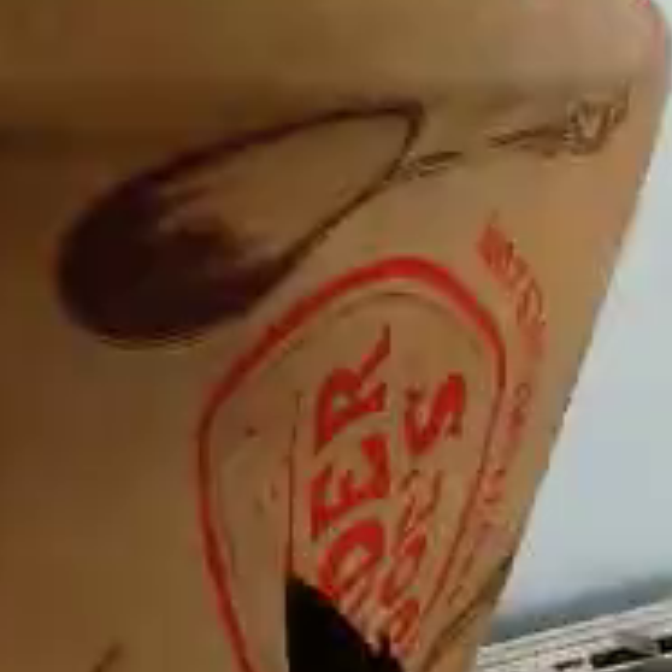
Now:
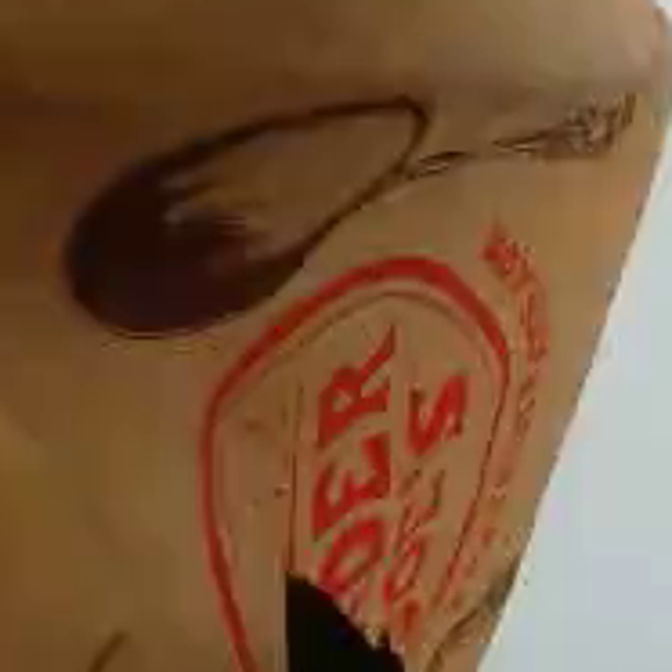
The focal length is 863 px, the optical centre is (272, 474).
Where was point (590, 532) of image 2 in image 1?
[629, 346]
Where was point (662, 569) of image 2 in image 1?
out of view
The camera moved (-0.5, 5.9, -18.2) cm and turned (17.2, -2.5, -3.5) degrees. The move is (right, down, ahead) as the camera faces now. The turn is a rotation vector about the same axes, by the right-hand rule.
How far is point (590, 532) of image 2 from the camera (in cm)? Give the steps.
In image 1: (629, 346)
Lens distortion: small
Corrected for the turn = (629, 346) rotated by (-17.2, 2.5, 3.5) degrees = (675, 631)
Shift in y = 631 - 532 = 99 px
Pixels from centre = 631 - 474 = 157 px
Depth = (focal length · move down - pixels from centre · move ahead) / shift = (863 · 5.9 - 157 · (-18.2)) / 99 = (5091.7 - (-2857.4)) / 99 = 7949.1 / 99 = 80.3 cm
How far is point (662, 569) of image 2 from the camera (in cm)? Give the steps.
In image 1: out of view, so can't triangulate
Depth by eye ≈ 80.7 cm
